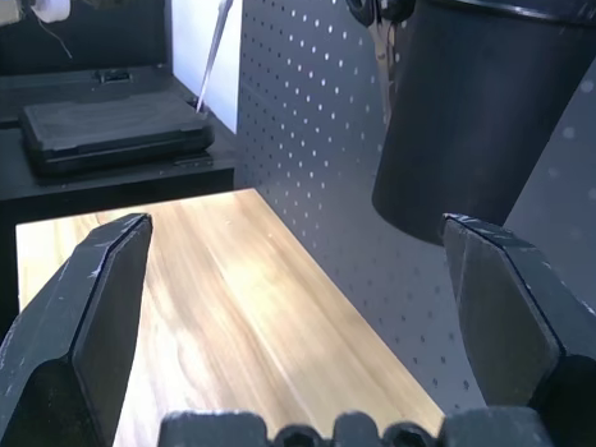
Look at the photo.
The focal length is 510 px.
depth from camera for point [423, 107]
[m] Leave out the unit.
0.206

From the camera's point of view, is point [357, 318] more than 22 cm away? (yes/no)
yes

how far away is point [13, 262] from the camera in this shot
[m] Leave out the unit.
0.818

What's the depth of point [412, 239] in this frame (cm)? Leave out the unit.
38.4

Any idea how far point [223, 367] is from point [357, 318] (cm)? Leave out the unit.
13.2

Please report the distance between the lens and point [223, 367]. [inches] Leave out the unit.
15.9

